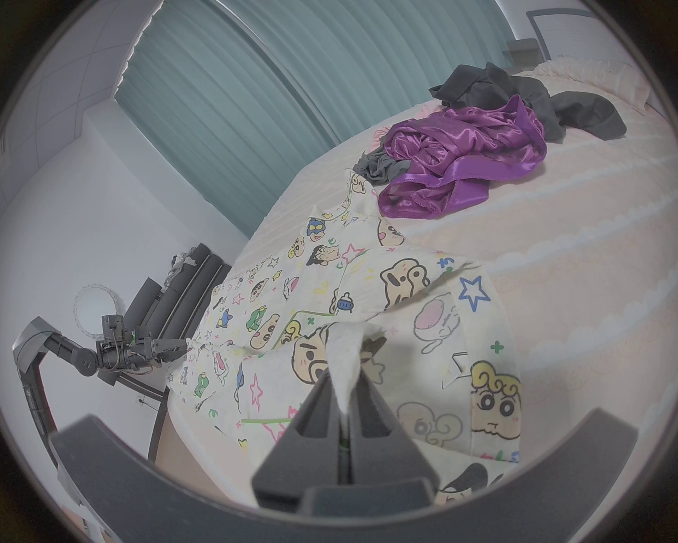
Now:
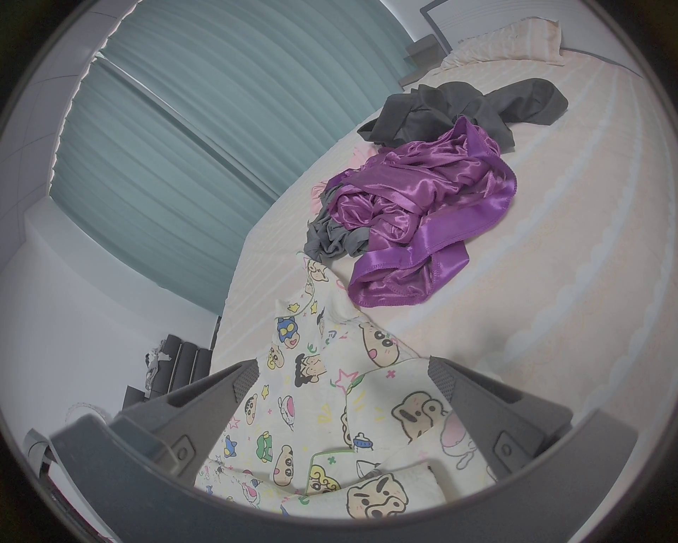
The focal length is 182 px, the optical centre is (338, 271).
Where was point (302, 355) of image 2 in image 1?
[321, 245]
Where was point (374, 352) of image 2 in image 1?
[383, 235]
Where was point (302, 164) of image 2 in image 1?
[372, 119]
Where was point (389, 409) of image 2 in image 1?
[379, 271]
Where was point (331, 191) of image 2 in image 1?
[391, 131]
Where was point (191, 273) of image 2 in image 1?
[237, 194]
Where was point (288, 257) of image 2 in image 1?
[335, 184]
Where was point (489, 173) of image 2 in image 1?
[529, 146]
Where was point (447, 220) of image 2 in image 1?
[479, 162]
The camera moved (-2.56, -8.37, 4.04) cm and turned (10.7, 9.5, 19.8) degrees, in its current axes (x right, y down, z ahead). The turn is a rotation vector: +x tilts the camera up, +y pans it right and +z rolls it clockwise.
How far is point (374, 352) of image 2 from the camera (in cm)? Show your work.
Same point in image 1: (383, 235)
Lens distortion: small
Without the rotation = (383, 235) rotated by (-10.7, -9.5, -19.8) degrees = (343, 262)
Disparity in y = 262 − 352 = -90 px
Pixels from centre = 262 − 271 = -9 px
Depth = (focal length × move down − pixels from centre × move ahead) ÷ disparity = (182 × (-8.37) − (-9) × 4.04) ÷ (-90) = (-1523.34 − (-36.36)) ÷ (-90) = -1486.98 ÷ (-90) = 16.5 cm
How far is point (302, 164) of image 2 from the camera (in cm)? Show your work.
Same point in image 1: (372, 119)
Lens distortion: too large to triangulate
Estimated depth ≈ 125.6 cm
